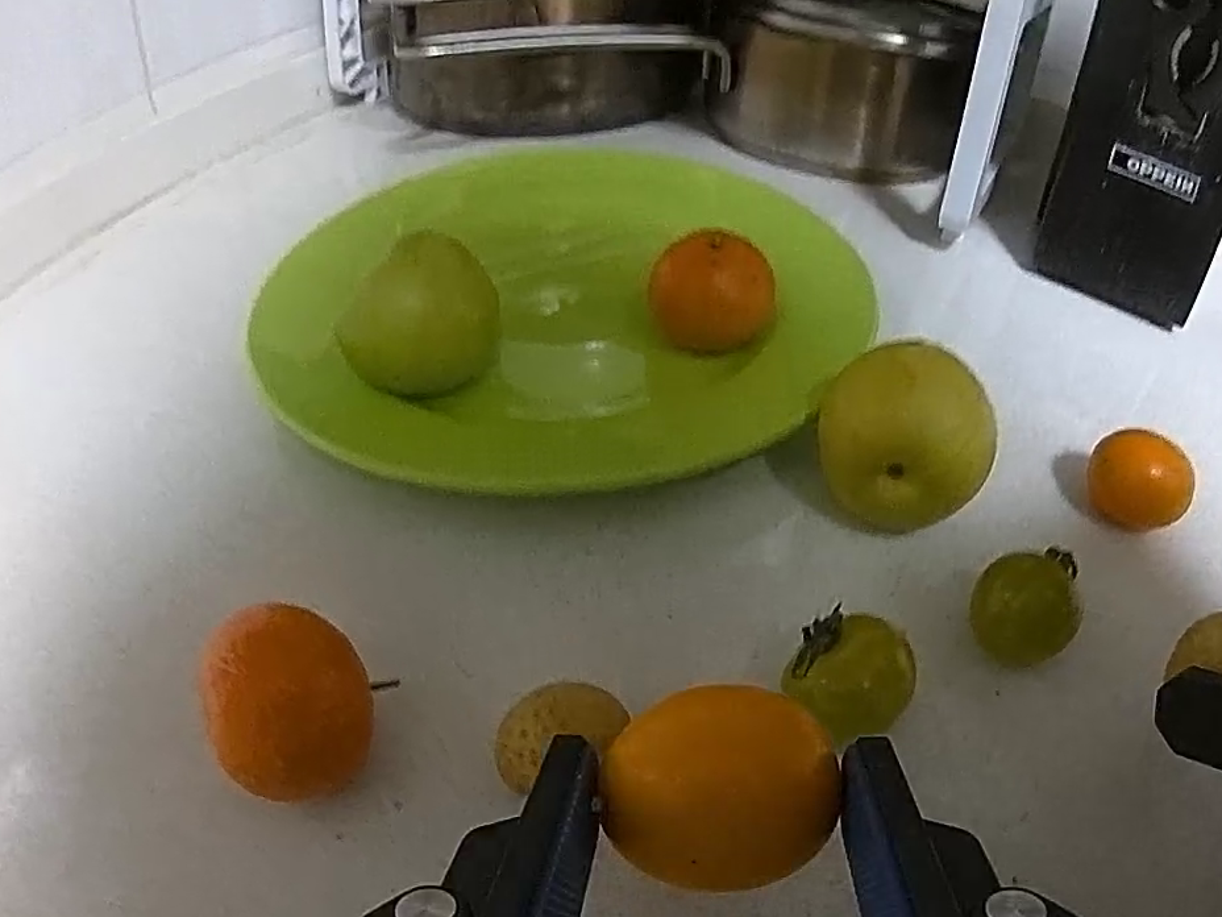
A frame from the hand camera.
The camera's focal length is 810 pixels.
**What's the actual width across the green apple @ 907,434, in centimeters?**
4.9 centimeters

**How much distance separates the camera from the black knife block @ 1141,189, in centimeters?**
29.8 centimeters

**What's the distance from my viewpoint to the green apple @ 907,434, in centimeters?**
19.7 centimeters

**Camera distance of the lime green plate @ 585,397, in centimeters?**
24.5 centimeters

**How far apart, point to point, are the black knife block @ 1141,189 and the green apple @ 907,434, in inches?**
8.5 inches

